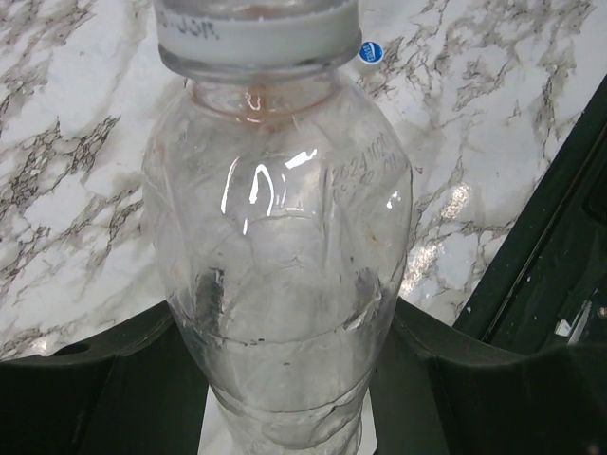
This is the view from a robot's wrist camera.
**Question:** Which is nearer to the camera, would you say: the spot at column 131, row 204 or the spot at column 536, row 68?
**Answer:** spot at column 131, row 204

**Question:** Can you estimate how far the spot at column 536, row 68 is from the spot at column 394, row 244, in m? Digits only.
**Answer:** 0.264

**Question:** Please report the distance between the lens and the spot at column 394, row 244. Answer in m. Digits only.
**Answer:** 0.357

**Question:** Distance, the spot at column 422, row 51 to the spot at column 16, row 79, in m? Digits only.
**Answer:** 0.415

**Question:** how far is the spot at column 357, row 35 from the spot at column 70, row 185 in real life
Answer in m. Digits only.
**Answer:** 0.327

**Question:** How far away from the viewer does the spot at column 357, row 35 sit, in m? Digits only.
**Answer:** 0.399

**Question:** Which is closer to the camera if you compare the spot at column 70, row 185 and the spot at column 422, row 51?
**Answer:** spot at column 70, row 185

